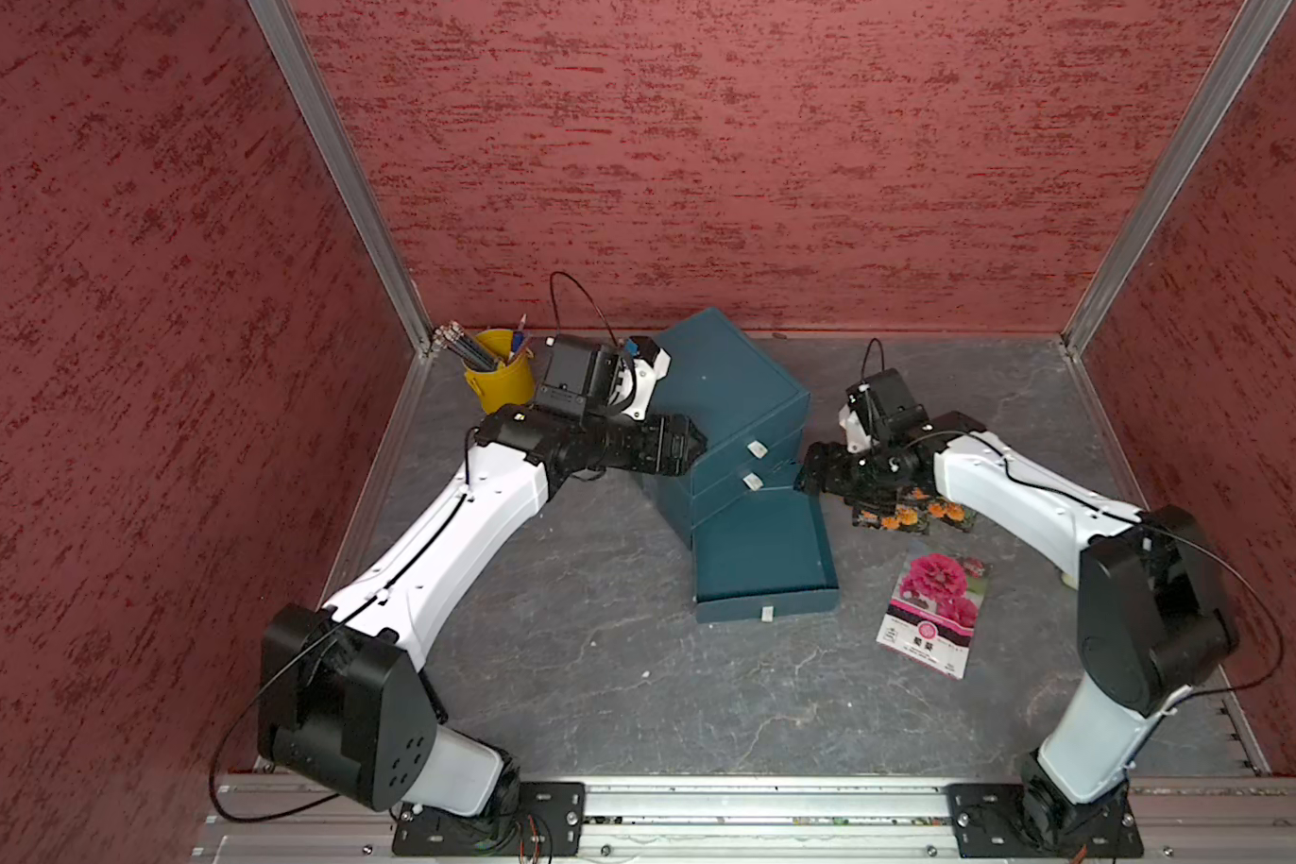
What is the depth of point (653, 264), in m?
1.154
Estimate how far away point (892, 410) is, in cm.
73.6
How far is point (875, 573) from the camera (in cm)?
95.3
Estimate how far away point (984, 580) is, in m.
0.939
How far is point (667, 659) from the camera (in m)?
0.870
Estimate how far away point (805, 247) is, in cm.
112.3
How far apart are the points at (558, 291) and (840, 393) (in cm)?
52.2
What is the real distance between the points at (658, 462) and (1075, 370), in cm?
90.6
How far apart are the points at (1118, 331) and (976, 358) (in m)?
0.233
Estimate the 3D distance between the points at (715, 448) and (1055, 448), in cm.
61.0
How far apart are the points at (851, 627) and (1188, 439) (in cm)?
56.7
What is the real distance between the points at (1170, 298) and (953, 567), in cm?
52.6
